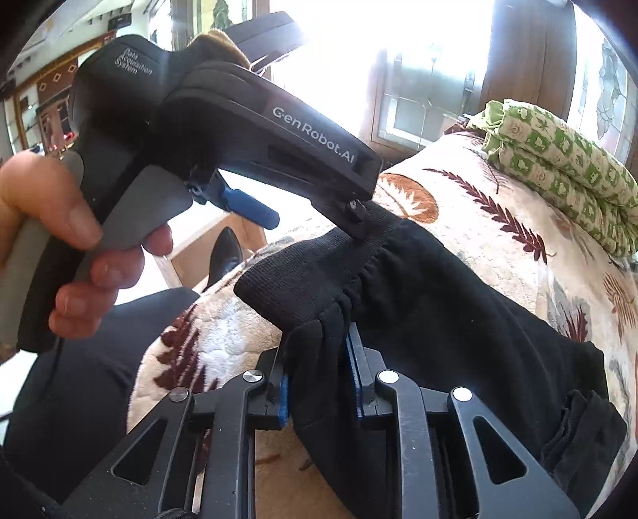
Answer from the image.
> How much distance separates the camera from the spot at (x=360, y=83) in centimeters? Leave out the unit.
108.5
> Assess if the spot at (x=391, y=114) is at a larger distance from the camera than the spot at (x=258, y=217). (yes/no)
Yes.
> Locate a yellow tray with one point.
No yellow tray in this image.
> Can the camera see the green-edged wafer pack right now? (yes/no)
No.
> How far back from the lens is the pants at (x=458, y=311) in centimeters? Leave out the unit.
12.8
